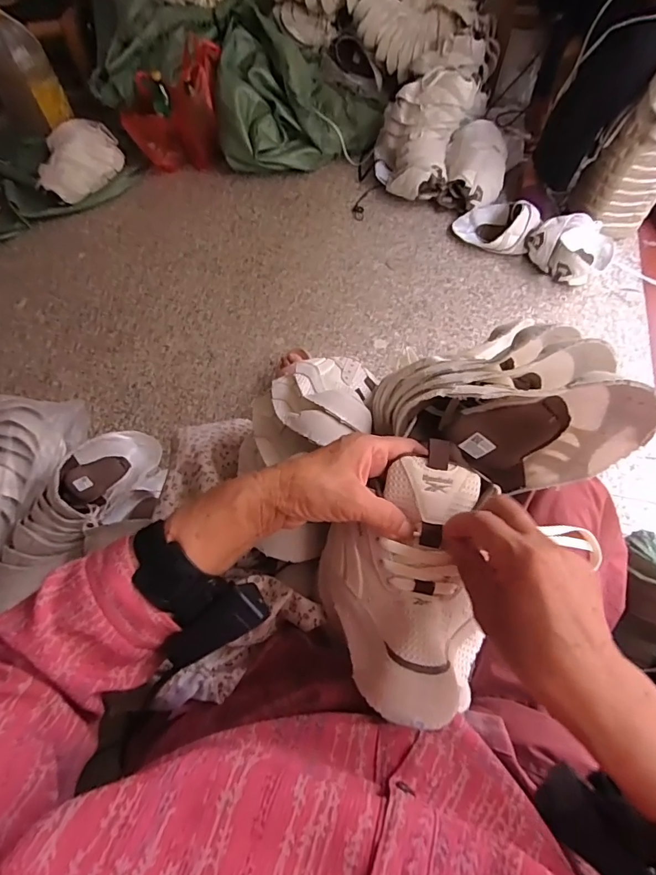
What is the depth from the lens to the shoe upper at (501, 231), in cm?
122.8
